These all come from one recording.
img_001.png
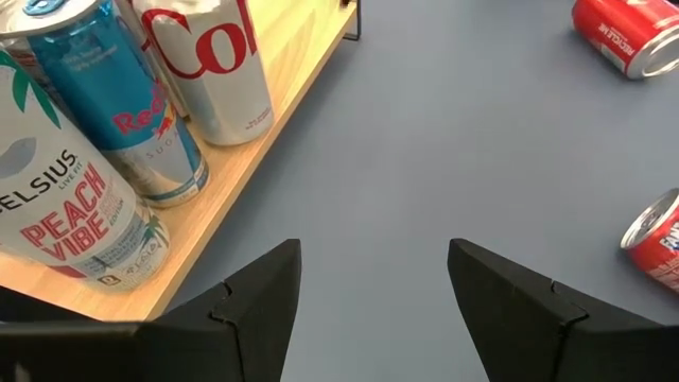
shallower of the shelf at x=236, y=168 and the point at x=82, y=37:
The point at x=82, y=37.
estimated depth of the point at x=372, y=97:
367 mm.
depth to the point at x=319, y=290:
252 mm.
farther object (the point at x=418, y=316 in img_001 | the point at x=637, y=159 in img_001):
The point at x=637, y=159 in img_001.
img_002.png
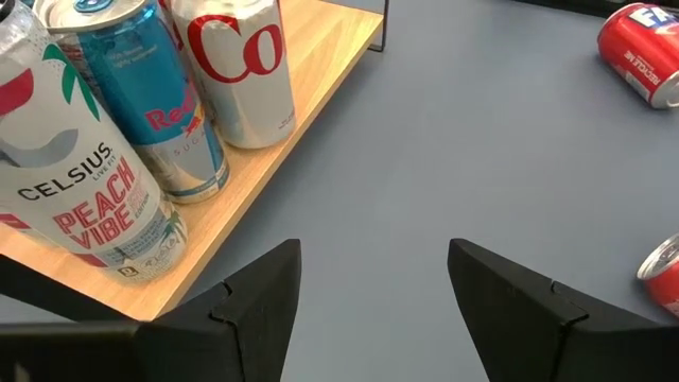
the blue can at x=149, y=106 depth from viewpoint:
177 mm.
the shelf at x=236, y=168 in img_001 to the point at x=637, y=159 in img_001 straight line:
352 mm.
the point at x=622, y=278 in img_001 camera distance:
248 mm.
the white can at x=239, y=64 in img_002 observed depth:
212 mm.
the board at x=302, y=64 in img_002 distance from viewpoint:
349 mm.
